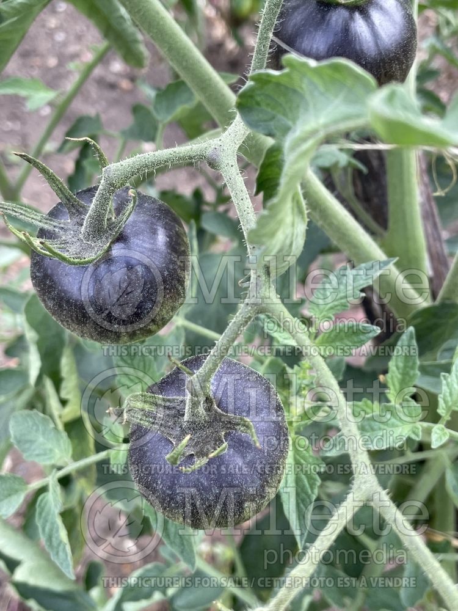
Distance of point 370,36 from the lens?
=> Point 370,36 sits about 28.0 centimeters away.
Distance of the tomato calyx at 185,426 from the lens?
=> The tomato calyx at 185,426 sits about 25.3 centimeters away.
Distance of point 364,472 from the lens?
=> Point 364,472 sits about 26.1 centimeters away.
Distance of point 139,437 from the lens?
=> Point 139,437 sits about 26.7 centimeters away.
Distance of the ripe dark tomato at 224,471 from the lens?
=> The ripe dark tomato at 224,471 sits about 25.3 centimeters away.
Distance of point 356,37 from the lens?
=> Point 356,37 sits about 28.1 centimeters away.
